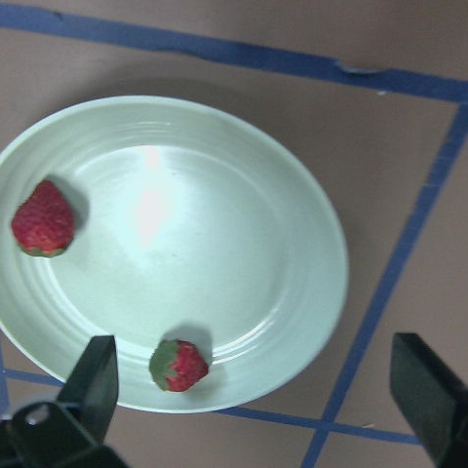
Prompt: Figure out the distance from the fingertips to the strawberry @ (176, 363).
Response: 120 mm

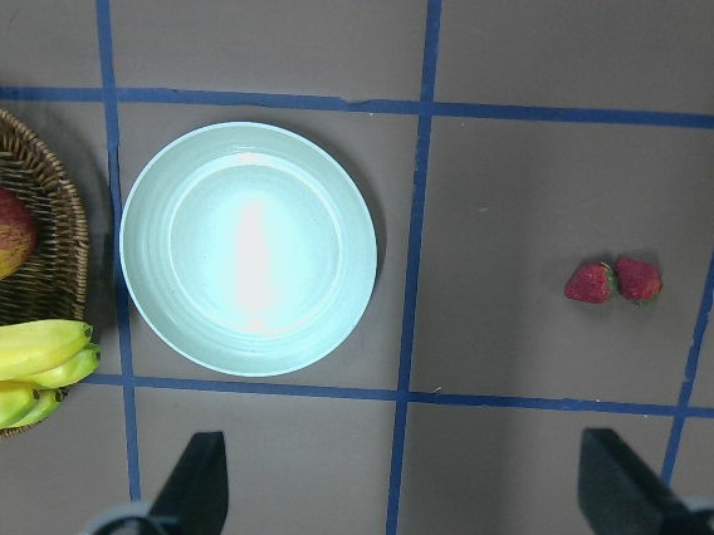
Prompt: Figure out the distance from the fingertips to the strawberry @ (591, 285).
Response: 338 mm

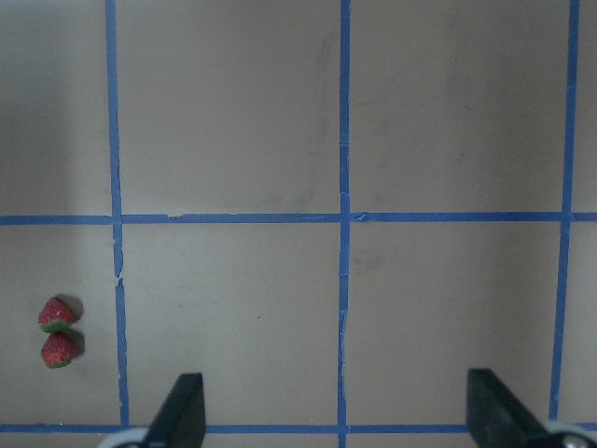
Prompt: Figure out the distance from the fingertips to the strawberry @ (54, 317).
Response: 395 mm

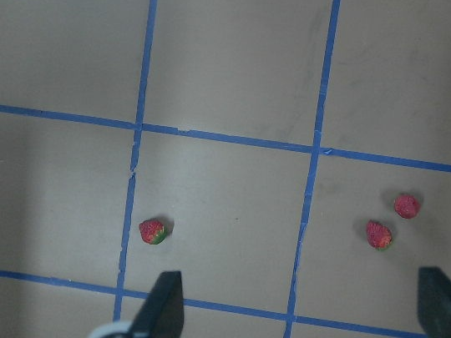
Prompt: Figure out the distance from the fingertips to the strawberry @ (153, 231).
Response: 392 mm

